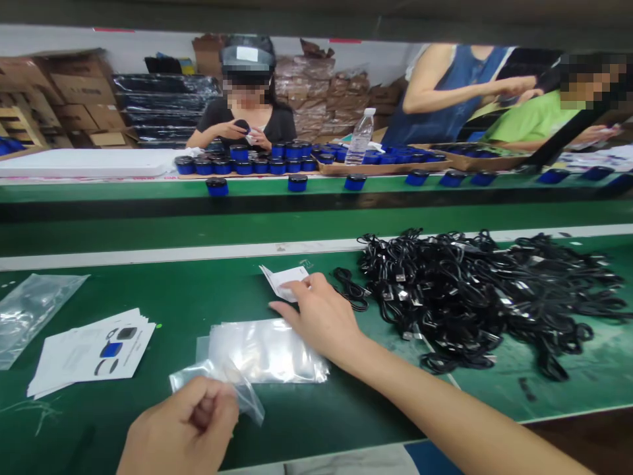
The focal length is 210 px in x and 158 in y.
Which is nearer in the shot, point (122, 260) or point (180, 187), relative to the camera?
point (122, 260)

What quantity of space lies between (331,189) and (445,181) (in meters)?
0.40

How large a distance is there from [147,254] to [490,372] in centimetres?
54.7

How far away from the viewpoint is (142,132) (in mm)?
1969

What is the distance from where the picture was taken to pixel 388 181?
2.622 ft

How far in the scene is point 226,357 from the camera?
0.736 feet

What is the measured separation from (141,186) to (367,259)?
2.419 ft

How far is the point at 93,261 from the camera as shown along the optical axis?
306 millimetres

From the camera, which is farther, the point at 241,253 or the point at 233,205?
the point at 233,205

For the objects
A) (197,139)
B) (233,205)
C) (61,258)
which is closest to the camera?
(61,258)

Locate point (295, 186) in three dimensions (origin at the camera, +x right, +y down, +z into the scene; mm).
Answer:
(-70, -212, 651)

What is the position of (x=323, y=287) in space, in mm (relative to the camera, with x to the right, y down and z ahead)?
(7, 82, 262)

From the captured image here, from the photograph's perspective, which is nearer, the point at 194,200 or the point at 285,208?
the point at 194,200

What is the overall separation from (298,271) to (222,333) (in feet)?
0.54

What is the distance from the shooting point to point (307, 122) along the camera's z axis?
9.157 feet

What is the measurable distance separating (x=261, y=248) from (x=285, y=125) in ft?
2.92

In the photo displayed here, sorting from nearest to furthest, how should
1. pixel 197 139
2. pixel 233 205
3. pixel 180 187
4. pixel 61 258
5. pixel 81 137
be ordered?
pixel 61 258 < pixel 180 187 < pixel 233 205 < pixel 197 139 < pixel 81 137

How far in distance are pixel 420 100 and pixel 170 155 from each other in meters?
0.99

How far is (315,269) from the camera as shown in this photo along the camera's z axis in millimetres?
373

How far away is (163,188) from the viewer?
1.922 feet

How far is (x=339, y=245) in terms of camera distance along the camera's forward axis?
0.44m

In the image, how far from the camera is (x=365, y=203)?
113.8 centimetres

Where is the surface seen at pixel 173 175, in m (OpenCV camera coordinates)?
(-0.504, -0.294, 0.654)
